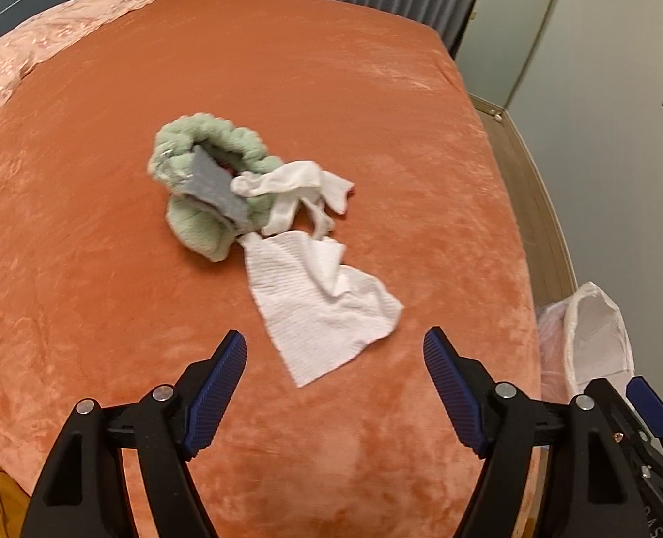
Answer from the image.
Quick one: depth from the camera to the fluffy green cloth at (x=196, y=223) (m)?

About 0.249 m

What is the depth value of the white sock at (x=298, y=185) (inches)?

About 11.5 in

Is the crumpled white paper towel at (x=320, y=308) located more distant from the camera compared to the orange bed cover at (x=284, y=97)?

No

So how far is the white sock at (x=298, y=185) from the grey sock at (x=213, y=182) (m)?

About 0.089 m

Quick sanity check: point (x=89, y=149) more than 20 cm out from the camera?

Yes

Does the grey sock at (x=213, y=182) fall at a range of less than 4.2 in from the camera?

No

